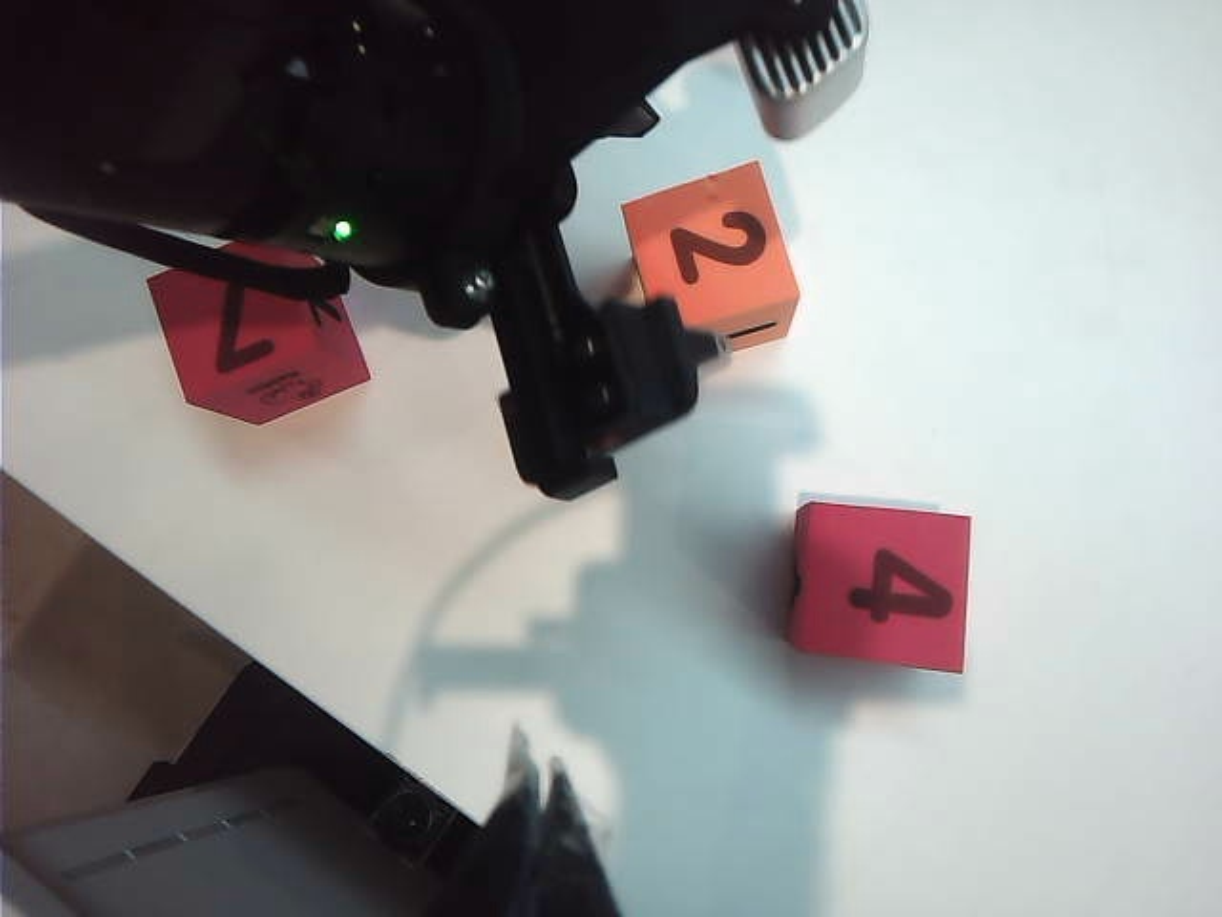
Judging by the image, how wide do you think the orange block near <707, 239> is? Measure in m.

Just about 0.049 metres.

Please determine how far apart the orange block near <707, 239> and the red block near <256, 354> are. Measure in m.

Straight line: 0.164 metres.

